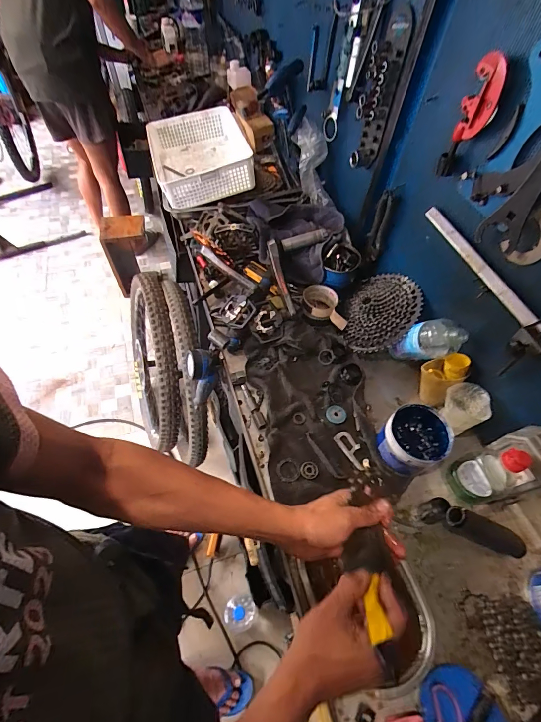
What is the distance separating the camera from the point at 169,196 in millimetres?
856

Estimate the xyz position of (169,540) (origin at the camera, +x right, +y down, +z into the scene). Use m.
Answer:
(-0.274, 0.489, 0.924)

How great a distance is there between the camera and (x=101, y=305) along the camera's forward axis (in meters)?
1.924

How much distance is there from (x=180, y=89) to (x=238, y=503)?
5.355 feet

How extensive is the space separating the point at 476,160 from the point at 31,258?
7.795 ft

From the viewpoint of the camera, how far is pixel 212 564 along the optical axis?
1223 mm

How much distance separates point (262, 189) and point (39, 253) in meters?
1.822

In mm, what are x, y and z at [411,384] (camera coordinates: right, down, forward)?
(295, 48, 711)

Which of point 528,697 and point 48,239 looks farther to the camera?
point 48,239

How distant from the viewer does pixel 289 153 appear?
1134 millimetres

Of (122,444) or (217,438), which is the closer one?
(122,444)

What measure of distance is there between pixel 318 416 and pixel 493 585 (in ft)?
1.212

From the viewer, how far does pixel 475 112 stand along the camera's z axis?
48.2cm

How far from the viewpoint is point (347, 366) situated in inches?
28.02

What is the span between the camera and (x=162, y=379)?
1.032m

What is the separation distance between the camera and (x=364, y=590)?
1.218 ft

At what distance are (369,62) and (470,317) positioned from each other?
52.3 centimetres

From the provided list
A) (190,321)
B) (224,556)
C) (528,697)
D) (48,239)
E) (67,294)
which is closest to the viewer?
(528,697)

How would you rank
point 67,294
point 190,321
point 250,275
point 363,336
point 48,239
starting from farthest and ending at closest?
1. point 48,239
2. point 67,294
3. point 190,321
4. point 250,275
5. point 363,336

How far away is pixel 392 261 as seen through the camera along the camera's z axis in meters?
0.753

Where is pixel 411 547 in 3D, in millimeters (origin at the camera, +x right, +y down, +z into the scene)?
(225, 298, 542)

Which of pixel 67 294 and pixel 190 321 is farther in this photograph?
pixel 67 294

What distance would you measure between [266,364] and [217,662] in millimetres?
1007
